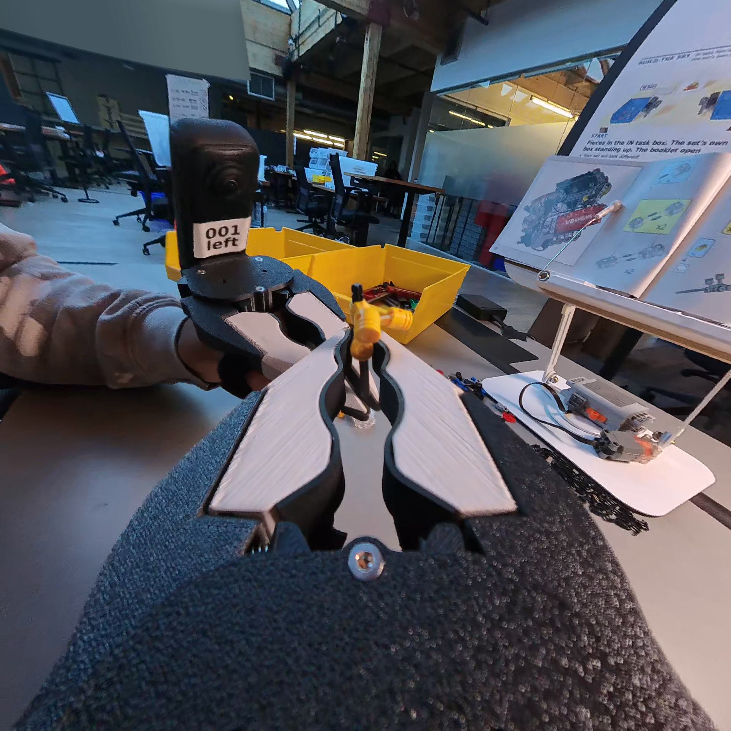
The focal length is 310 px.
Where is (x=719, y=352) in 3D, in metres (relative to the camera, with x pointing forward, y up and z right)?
(0.254, 0.011, 0.293)

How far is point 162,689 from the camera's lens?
1.54 inches

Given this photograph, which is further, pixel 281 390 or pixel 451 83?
pixel 451 83

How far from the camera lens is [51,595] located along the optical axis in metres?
0.171

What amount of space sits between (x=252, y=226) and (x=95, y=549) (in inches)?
116.72

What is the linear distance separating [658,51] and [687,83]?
62 millimetres

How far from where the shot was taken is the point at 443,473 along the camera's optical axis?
71 mm

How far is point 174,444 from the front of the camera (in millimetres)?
271

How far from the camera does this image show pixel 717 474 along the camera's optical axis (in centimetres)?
34.6

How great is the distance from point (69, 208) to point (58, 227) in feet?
3.742

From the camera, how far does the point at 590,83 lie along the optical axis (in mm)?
3741

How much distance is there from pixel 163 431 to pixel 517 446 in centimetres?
30.6

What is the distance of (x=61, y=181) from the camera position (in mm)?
4432

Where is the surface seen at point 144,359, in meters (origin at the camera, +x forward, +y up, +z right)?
(0.276, 0.005, -0.199)

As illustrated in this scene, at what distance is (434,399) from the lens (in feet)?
0.309

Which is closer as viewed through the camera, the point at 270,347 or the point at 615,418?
the point at 270,347

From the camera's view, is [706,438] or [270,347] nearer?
[270,347]
